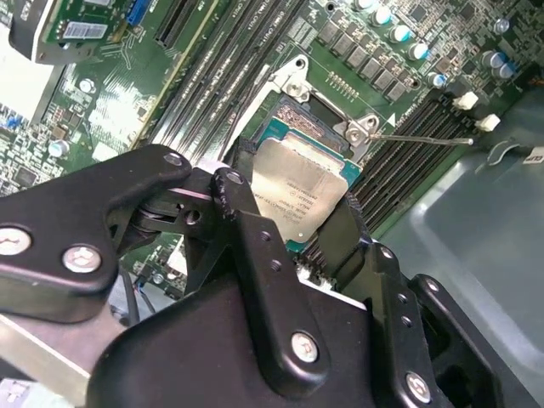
**Question:** What distance separates point (173, 151) from the camera? Report lengths in cm. Reply in plain English.
**Answer:** It's 11.2 centimeters away.

**Question:** i need the depth for point (201, 185)
Report lengths in cm. Reply in plain English.
**Answer:** I'd estimate 11.1 centimeters.

**Question:** Work out which of point (365, 63) and the cpu at (298, 187) is closer to the camera. Reply in plain English.
**Answer:** The cpu at (298, 187) is closest.

**Question:** what depth is point (372, 124) at
Report lengths in cm. Reply in plain English.
**Answer:** It's about 21.1 centimeters away.

**Question:** In this image, is point (451, 171) over 30 centimeters away from the camera?
**Answer:** no

**Question:** Given 7 centimeters, is point (120, 17) nearer the camera than that?
**Answer:** no

